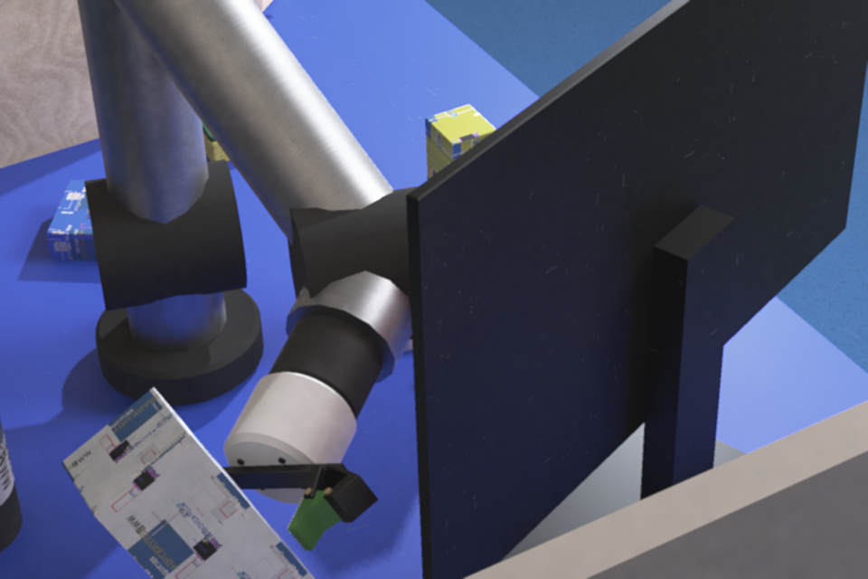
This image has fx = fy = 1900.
- How far off is pixel 339,439 from whoever took this picture? Round it.
- 4 ft
- Is pixel 271,512 nearer the camera than pixel 297,476, or is it the reverse?
- pixel 297,476
- the depth at pixel 287,114? Round it.
- 4 ft
- Pixel 183,234 is how far from pixel 297,476? Round it.
- 1 ft
- Find the distance between pixel 287,114 and pixel 271,512. Round it.
- 1 ft
- What's the camera's distance to pixel 847,98? Round it.
- 4 ft
- Need depth of pixel 183,234 from the camera. Round it.
- 5 ft
- please estimate depth for pixel 209,441
Round it.
- 5 ft
